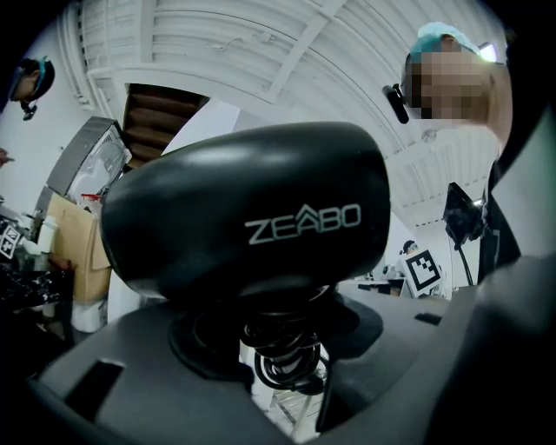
The point at x=174, y=147 lies at roughly seventy-five centimetres from the camera.
The point at x=195, y=125 sits eighty-seven centimetres from the camera.
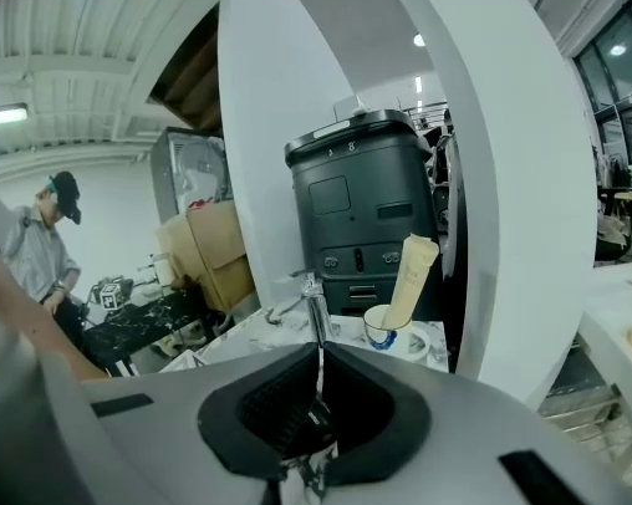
The point at x=261, y=296 lies at roughly eighty-eight centimetres from the camera.
The point at x=284, y=171 sits ninety-five centimetres from the camera.
